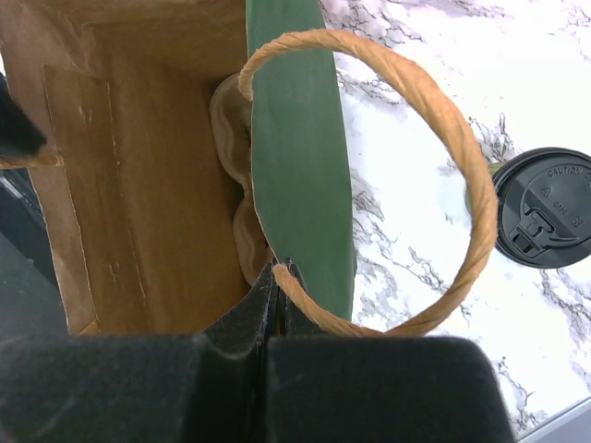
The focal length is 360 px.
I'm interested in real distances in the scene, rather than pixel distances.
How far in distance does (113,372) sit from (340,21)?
396mm

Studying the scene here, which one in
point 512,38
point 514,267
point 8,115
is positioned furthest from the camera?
point 514,267

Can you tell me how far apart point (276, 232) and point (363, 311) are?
0.992ft

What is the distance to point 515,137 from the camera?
1.165ft

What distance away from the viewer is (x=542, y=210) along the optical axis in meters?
0.258

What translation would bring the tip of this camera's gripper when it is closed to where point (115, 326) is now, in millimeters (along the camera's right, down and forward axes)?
(-86, 32, 33)

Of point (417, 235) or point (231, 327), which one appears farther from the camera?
point (417, 235)

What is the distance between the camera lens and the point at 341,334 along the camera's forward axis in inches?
3.08

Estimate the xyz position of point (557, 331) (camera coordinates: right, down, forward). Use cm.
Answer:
(27.9, 11.7, 38.5)

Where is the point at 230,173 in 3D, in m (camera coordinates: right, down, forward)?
(-0.063, -0.047, 0.339)

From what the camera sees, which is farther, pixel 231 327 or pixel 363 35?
pixel 363 35

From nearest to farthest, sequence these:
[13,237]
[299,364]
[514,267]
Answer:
[299,364] → [514,267] → [13,237]

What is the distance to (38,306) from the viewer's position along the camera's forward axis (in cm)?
47.9

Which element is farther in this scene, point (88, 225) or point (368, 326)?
point (368, 326)

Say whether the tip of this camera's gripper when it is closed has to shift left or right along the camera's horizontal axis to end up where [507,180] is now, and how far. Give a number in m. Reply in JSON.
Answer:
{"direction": "right", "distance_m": 0.158}

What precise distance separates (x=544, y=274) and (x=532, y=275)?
0.012 m

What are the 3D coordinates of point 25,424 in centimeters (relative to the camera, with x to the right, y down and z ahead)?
(-2.2, 1.7, 3.0)

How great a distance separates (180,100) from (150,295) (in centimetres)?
14.2

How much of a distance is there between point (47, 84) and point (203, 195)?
13.9cm

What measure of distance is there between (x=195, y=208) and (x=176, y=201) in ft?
0.081

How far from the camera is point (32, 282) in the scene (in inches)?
18.62

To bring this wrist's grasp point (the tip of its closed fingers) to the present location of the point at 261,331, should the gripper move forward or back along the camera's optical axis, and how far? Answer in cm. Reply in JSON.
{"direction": "back", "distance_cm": 6.8}

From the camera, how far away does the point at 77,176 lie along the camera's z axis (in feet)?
0.551

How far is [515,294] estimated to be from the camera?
1.261 feet

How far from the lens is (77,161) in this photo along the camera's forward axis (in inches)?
6.61

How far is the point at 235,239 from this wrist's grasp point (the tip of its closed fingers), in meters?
0.195

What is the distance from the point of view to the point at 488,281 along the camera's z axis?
1.268 feet
